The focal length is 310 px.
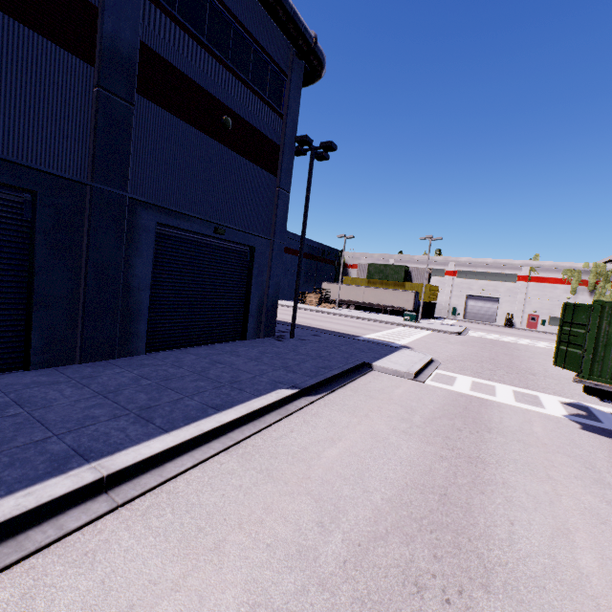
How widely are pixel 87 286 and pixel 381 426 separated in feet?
28.1

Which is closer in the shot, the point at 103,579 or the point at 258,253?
the point at 103,579

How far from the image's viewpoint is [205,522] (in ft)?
12.9

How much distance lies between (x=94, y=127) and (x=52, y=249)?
338cm

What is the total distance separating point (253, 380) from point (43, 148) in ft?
25.6

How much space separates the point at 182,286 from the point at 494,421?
11.1m

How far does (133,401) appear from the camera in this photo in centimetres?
657

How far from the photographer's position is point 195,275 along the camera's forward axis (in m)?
12.0

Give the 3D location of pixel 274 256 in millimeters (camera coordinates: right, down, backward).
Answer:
(-1548, -2453, -15242)

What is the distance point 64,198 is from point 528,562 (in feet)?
37.9

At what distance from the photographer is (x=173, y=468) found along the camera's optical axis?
4.81m

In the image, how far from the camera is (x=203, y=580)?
3174mm

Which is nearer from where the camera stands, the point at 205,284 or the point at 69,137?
the point at 69,137

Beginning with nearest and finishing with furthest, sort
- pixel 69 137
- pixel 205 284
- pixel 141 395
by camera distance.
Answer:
pixel 141 395, pixel 69 137, pixel 205 284

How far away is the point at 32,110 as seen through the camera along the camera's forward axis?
23.4ft

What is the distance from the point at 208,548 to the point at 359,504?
7.16 feet

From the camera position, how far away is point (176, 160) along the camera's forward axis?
10328 mm

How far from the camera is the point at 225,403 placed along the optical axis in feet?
23.0

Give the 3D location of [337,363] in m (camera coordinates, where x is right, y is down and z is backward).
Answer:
(1.20, 2.24, -11.86)

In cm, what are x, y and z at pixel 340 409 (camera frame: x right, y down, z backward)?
(92, 274, -808)

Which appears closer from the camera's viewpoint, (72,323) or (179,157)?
(72,323)

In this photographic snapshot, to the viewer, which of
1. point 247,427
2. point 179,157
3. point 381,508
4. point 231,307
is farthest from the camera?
point 231,307

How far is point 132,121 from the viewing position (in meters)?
8.80
